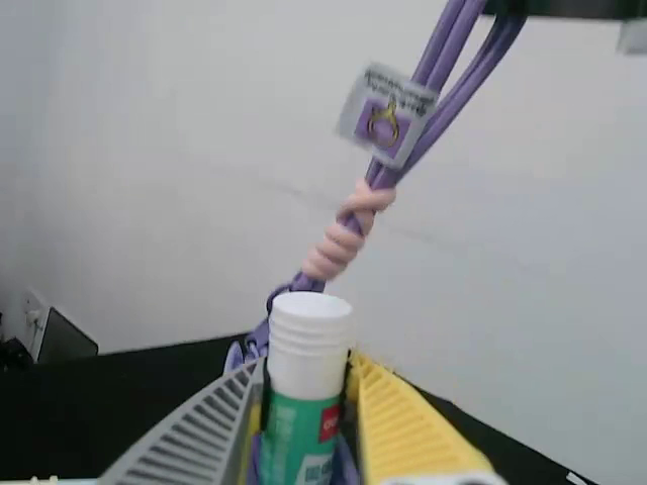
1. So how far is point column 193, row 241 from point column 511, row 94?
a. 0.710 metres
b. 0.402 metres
a
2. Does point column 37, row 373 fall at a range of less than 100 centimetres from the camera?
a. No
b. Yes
b
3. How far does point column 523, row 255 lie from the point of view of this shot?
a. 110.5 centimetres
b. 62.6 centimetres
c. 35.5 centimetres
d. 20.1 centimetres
b
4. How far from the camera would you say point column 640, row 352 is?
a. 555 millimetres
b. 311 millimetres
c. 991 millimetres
a
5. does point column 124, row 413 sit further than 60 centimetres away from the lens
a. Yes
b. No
b
